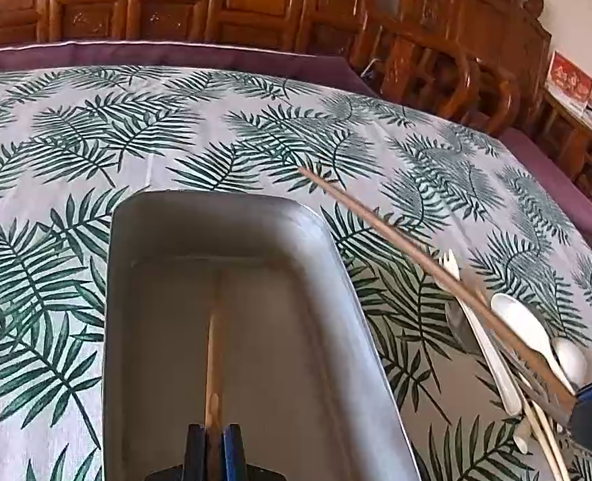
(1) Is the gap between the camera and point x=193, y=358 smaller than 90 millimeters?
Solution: Nope.
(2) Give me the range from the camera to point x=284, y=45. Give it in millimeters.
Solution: 1159 millimeters.
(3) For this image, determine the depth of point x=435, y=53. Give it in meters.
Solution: 0.860 meters.
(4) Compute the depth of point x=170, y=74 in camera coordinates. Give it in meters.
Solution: 0.521 meters.
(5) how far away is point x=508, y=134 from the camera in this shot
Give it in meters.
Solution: 1.268 meters.
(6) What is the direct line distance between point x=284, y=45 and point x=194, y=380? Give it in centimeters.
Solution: 116.7 centimeters.
